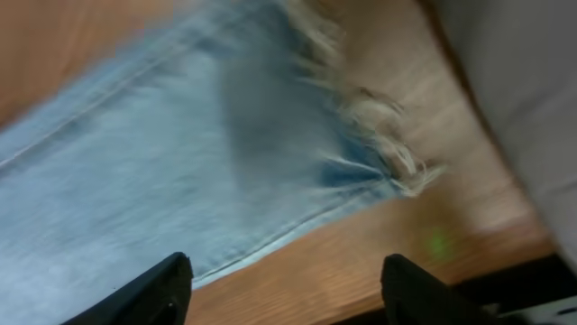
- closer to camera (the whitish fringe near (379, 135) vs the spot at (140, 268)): The whitish fringe near (379, 135).
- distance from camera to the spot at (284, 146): 15.2 cm.
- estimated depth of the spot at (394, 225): 18.3 cm.
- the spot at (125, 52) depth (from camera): 12.7 cm.
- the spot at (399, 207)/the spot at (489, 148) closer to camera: The spot at (489, 148).
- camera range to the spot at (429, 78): 12.5 cm.
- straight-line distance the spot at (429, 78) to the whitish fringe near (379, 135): 3.4 cm.
